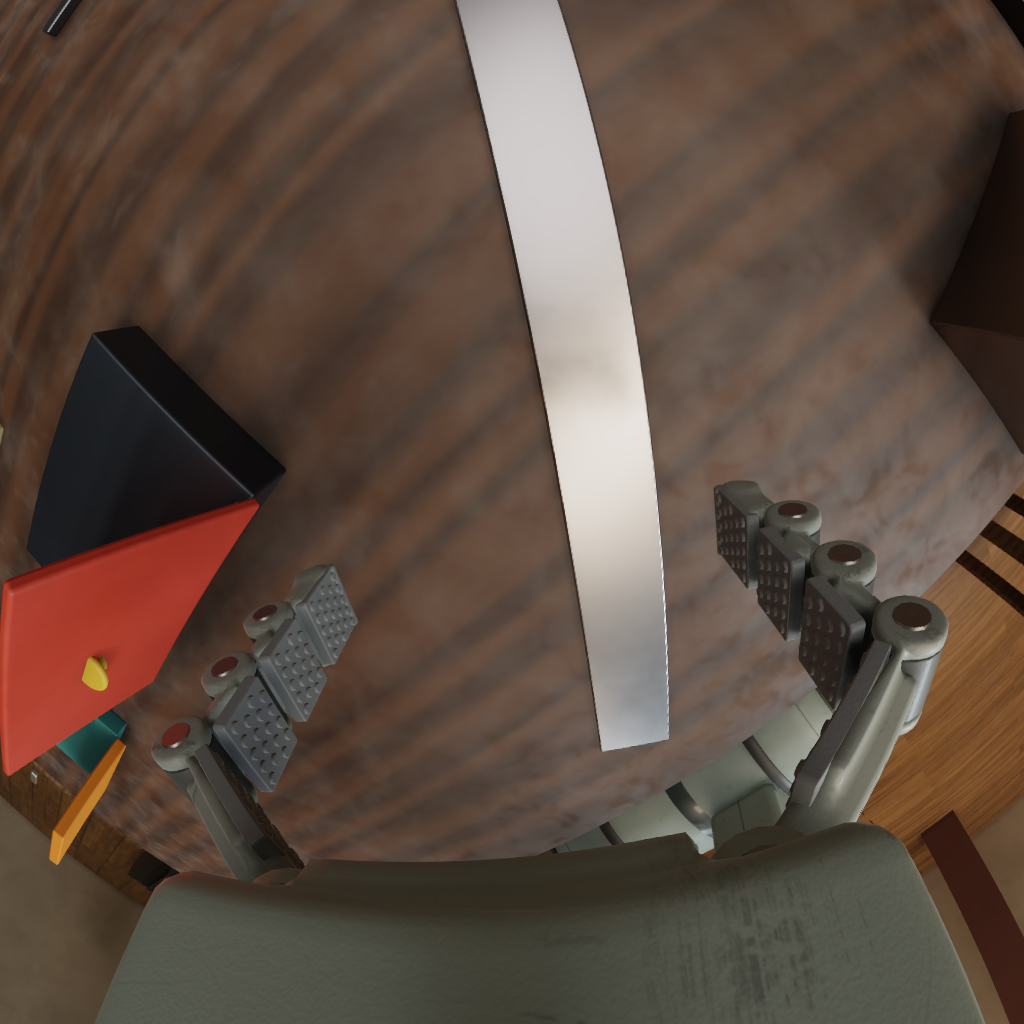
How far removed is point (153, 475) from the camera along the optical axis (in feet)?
0.698

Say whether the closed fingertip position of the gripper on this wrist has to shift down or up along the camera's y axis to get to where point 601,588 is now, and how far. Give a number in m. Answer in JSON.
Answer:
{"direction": "down", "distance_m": 0.028}

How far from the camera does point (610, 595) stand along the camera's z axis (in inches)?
10.82

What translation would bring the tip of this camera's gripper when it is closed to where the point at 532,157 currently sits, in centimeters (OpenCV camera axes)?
(0.5, -17.4, 4.0)

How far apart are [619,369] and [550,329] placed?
3.7 centimetres

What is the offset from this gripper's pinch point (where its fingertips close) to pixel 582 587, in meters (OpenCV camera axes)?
(0.035, 0.027, 0.124)

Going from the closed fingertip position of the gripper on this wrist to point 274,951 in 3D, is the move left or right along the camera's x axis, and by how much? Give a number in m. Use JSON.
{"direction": "left", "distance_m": 0.026}

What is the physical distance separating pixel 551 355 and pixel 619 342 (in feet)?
0.107

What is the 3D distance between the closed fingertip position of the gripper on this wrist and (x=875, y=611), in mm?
98

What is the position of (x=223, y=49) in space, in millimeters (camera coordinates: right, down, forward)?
(-156, -250, 158)

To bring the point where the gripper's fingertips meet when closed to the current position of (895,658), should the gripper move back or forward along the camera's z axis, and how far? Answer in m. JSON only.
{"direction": "back", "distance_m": 0.087}

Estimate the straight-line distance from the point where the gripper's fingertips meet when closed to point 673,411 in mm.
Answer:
132

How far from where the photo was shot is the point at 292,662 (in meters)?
0.117

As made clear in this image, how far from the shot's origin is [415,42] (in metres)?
0.166

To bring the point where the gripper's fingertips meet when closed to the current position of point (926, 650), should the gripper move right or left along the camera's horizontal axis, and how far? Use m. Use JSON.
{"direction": "right", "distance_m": 0.064}

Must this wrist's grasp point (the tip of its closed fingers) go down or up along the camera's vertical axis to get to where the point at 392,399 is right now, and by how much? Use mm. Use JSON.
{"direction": "up", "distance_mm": 69}

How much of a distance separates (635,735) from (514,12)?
433 mm

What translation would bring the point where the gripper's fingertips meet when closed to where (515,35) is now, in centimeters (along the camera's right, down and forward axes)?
(-0.2, -23.8, 1.4)

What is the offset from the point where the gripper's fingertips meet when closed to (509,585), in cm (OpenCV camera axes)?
(-0.5, 2.7, 12.8)

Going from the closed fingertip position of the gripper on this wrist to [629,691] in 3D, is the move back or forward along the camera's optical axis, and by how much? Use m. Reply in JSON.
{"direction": "forward", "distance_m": 0.154}
